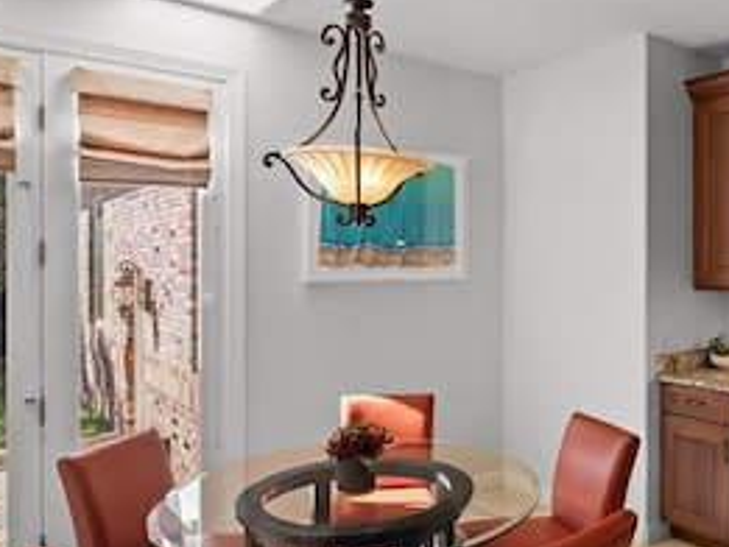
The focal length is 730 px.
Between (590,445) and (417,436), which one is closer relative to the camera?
(590,445)

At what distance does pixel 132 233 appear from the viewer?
11.8ft

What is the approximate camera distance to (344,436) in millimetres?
2443

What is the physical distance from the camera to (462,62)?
4.27 metres

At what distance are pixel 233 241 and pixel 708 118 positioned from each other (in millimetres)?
2536

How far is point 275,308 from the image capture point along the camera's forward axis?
388 cm

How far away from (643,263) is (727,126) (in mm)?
869

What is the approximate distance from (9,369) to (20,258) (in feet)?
1.49

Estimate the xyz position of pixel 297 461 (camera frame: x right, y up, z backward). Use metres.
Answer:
(-0.20, -0.68, -2.77)

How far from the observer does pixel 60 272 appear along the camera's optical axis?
3436 millimetres

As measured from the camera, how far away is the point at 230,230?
3.75 metres

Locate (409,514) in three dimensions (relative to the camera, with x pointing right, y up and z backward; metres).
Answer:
(0.15, -0.69, -2.12)

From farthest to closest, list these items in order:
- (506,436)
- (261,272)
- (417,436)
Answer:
(506,436), (261,272), (417,436)

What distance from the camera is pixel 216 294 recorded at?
147 inches

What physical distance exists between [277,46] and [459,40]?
36.5 inches

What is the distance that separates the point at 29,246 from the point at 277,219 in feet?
3.44

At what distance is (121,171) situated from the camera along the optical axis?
11.5 feet

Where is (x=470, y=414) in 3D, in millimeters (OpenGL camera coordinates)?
(687, -869, -4458)

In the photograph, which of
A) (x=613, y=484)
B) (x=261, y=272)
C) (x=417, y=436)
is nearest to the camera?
(x=613, y=484)

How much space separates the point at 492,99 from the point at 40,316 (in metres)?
2.69

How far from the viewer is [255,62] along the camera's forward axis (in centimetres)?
380

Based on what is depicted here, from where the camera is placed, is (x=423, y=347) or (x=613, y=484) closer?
(x=613, y=484)

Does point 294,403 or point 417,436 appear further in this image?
point 294,403
